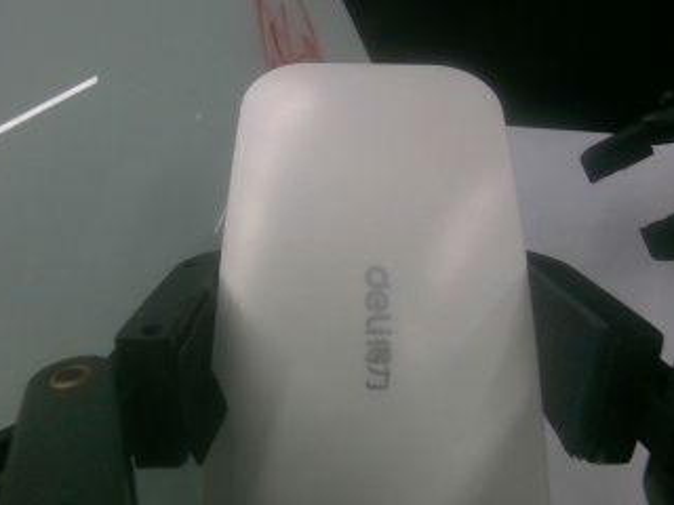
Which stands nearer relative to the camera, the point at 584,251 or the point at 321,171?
the point at 321,171

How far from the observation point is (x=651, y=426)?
2.72 inches

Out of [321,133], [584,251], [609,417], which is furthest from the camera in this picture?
[584,251]

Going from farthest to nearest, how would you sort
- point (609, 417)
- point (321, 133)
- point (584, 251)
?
point (584, 251) → point (321, 133) → point (609, 417)

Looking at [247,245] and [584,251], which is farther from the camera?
[584,251]

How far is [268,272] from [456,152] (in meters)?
0.045

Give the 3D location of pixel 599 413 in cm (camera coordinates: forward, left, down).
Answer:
(7.3, -4.1, 2.5)

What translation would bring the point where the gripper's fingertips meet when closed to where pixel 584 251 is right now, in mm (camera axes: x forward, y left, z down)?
(235, -180, -8)

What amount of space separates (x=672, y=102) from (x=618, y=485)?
0.246 metres

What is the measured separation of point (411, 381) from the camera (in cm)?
8.2

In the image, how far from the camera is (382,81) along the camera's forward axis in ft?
0.320

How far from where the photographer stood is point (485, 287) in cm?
8.7

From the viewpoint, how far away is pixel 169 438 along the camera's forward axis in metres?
0.070

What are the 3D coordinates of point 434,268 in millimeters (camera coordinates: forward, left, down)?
(87, -18, 3)

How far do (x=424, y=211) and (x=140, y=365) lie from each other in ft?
0.187

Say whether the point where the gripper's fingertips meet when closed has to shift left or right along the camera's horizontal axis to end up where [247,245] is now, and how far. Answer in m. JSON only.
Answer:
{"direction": "left", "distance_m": 0.023}

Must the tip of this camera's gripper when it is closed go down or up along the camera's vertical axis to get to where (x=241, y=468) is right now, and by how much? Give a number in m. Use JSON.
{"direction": "down", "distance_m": 0.031}

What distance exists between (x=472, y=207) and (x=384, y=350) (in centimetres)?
3.3

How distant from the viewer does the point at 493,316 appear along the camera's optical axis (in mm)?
86

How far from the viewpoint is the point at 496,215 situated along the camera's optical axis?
0.298 feet

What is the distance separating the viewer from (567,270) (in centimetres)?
9.0

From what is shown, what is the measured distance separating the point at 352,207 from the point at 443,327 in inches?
1.11

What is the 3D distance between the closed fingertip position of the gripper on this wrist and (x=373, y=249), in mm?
28

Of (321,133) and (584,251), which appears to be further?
(584,251)

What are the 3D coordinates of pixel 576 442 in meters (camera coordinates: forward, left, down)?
(0.077, -0.040, 0.032)

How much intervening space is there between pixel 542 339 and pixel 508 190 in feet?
0.098

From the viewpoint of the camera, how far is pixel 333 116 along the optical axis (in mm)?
94
